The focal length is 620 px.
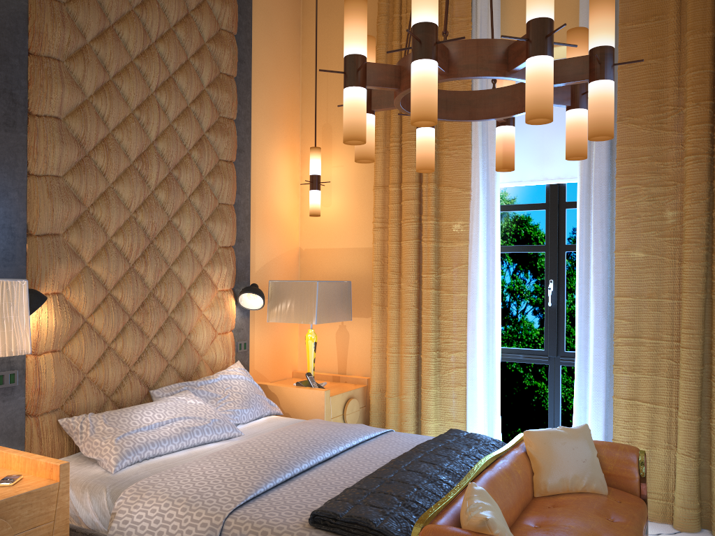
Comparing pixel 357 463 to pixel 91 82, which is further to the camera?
pixel 91 82

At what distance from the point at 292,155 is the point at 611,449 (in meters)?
3.22

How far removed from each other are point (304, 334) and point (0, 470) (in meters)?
2.74

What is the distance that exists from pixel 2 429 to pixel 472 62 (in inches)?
104

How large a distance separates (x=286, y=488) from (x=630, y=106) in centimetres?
298

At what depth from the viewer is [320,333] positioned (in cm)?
502

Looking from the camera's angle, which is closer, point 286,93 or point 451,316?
point 451,316

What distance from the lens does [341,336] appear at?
16.2 ft

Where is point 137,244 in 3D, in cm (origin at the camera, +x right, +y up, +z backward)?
(-125, 21, -353)

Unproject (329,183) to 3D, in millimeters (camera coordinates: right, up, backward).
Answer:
(-228, 782, -4981)

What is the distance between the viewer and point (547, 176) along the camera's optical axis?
4361 millimetres

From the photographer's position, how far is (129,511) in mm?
2519

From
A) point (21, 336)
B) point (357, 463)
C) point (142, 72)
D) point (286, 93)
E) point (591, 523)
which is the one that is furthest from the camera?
point (286, 93)

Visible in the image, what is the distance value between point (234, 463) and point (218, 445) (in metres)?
0.59

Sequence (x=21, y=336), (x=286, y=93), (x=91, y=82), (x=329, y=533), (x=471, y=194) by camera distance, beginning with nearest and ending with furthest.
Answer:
(x=329, y=533) < (x=21, y=336) < (x=91, y=82) < (x=471, y=194) < (x=286, y=93)

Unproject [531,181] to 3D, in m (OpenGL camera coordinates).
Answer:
(1.24, 0.71, -4.41)

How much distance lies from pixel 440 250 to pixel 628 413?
1595mm

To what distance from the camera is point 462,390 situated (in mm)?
4287

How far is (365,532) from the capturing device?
2175mm

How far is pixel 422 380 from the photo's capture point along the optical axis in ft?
14.3

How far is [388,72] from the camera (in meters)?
2.33

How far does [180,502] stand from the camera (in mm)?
2497

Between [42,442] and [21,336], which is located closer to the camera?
[21,336]
